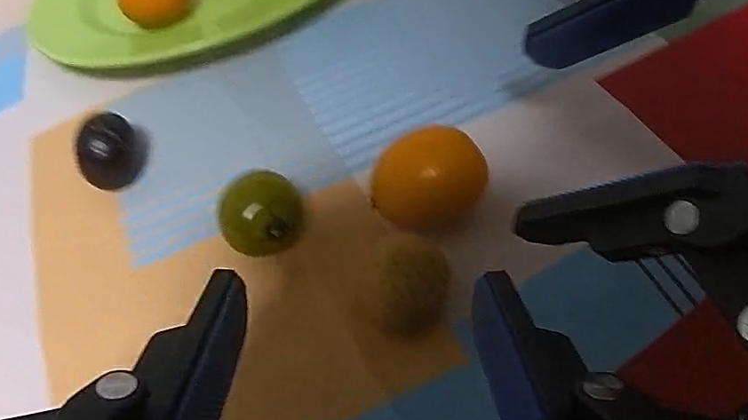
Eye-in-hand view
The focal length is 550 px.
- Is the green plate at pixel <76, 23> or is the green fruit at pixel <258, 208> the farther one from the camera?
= green plate
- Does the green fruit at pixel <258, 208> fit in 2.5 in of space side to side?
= yes
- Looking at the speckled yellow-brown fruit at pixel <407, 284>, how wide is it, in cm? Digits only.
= 2.3
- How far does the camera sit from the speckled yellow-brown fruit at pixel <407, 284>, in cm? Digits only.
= 14.2
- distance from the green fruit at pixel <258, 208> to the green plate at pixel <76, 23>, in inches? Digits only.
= 7.8
